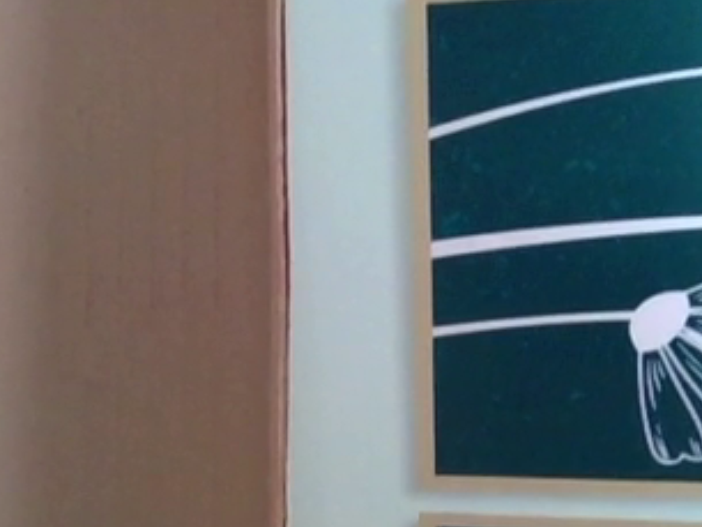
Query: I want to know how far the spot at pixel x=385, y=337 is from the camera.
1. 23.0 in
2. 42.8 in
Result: 1
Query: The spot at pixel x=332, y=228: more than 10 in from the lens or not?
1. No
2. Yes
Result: 2
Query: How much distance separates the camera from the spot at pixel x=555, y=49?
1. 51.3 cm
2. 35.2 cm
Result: 1
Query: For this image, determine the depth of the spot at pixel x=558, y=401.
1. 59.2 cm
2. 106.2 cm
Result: 1
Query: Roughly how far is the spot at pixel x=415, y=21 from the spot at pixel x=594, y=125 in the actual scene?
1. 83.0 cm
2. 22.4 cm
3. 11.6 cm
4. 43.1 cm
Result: 3
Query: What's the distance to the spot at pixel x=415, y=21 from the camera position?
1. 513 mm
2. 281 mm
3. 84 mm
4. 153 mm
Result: 1
